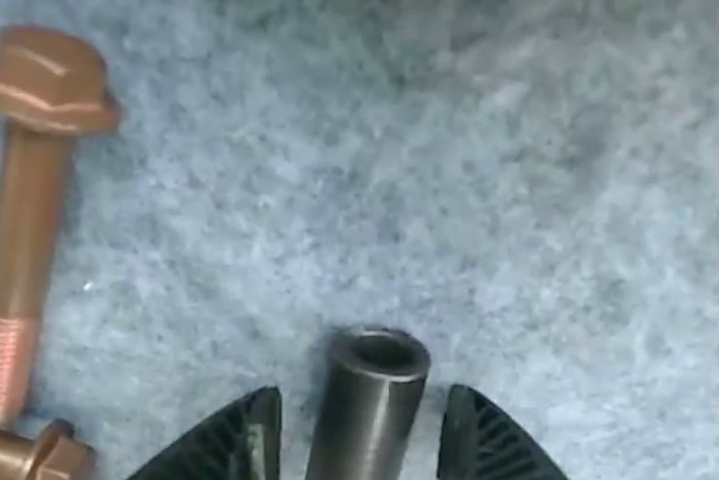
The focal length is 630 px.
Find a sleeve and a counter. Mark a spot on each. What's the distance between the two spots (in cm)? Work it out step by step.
Sleeve: pixel (367, 424), depth: about 10.6 cm
Counter: pixel (607, 170), depth: about 10.4 cm
Gap in the image plane: about 5.8 cm
Depth gap = 10.6 - 10.4 = 0.2 cm
Total distance = sqrt(gap in the image plane^2 + depth gap^2) = sqrt(5.8^2 + 0.2^2) = 5.8 cm
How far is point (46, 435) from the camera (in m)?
0.123
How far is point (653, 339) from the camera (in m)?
0.117
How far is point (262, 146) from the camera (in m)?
0.104
